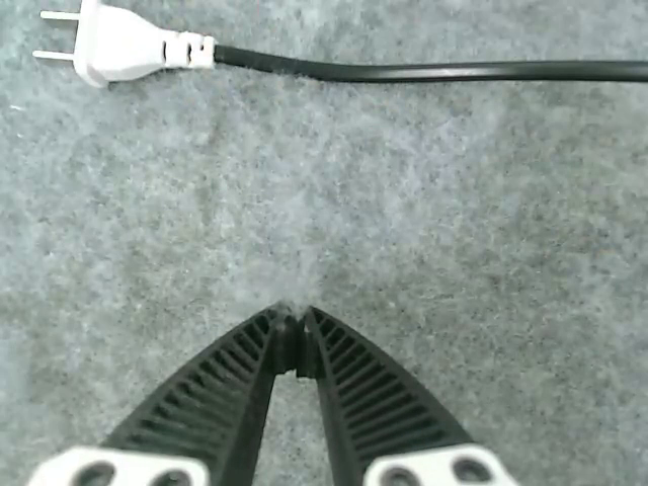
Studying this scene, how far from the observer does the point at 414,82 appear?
141 millimetres

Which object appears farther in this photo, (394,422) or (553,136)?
(553,136)

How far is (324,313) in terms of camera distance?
0.121 metres

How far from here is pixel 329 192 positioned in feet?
0.451

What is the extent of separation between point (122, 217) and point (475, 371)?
113 mm

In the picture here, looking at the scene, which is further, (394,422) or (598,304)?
(598,304)

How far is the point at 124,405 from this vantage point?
13.0cm

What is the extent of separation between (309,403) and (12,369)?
8.5 cm

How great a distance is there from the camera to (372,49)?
0.142 metres

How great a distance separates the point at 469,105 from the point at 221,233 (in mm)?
85

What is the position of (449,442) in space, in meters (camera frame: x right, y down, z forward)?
(0.020, 0.035, 0.081)

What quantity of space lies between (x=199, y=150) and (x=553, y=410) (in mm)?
129

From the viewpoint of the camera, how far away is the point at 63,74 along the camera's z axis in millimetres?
139

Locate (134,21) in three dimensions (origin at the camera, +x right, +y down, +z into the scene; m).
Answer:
(-0.057, -0.063, 0.131)

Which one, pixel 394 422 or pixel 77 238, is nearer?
pixel 394 422

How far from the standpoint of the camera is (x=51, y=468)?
70 mm

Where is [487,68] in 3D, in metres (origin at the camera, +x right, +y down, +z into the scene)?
(0.047, -0.054, 0.140)

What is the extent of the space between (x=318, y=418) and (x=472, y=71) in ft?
0.371

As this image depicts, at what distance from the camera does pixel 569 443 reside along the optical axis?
0.435 ft

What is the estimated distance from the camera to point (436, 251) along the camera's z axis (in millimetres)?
137

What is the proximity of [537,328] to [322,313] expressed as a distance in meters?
0.065
